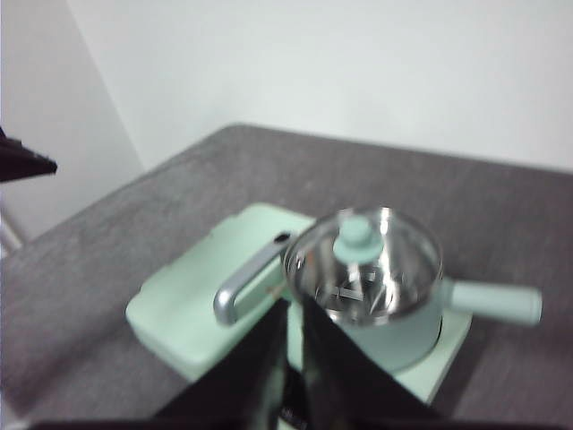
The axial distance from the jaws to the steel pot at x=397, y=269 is 27 cm.
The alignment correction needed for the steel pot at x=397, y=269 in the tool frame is 11 cm right and 14 cm down.
